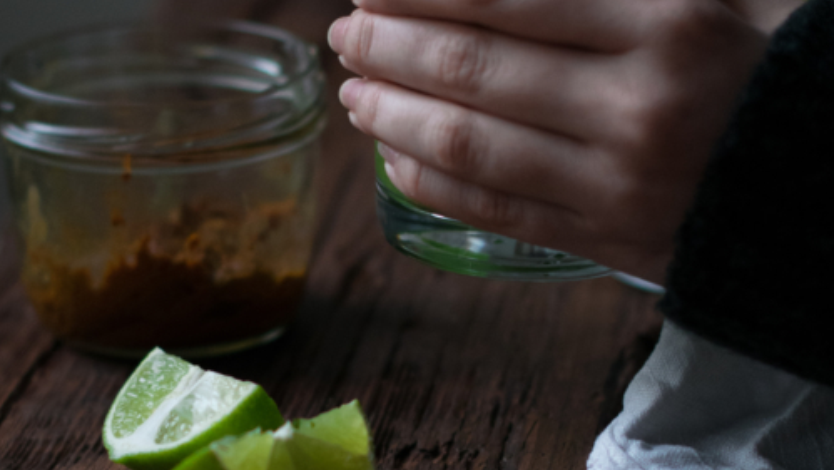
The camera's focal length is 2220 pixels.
1. The glass jar width?
A) 3 inches
B) 2 inches
A
2. How much distance separates the camera from the glass jar?
A) 21 inches
B) 11 inches
A
